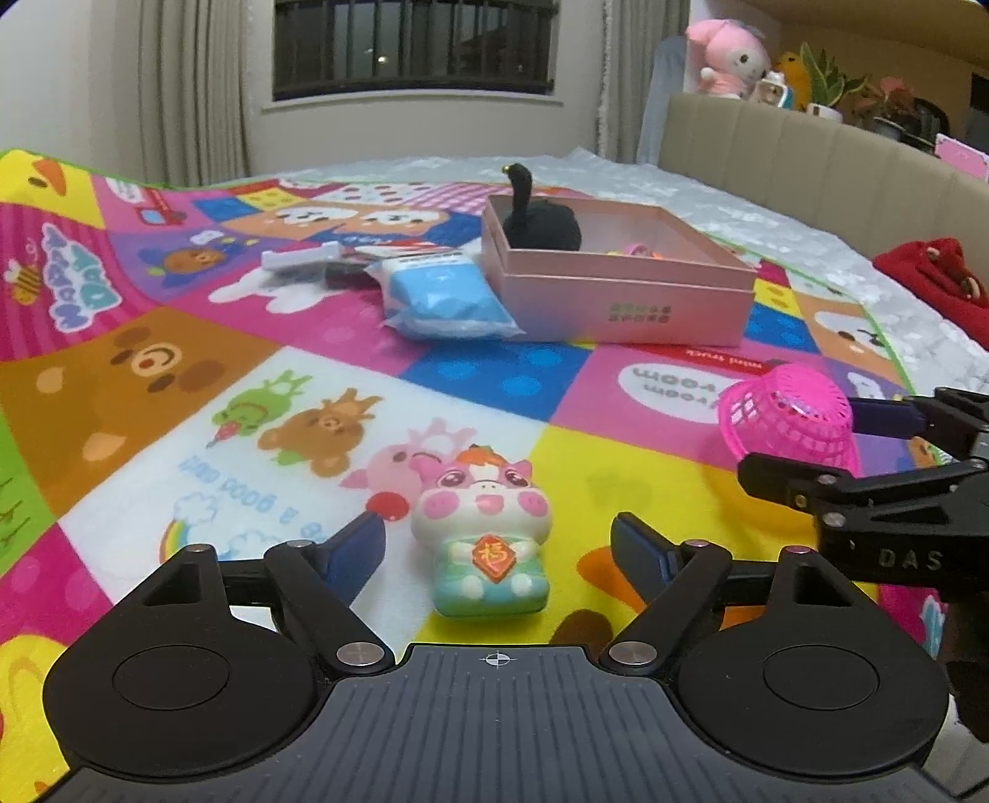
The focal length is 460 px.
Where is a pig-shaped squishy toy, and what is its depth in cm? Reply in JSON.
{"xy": [486, 544], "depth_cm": 14.1}
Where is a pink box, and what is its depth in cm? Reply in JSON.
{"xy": [619, 303], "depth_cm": 30.7}
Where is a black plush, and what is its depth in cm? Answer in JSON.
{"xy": [544, 226], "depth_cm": 37.7}
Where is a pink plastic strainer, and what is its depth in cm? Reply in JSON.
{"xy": [792, 420], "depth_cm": 16.7}
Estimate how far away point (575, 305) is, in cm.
30.4
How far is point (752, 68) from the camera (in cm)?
114.0
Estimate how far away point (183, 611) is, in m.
0.06
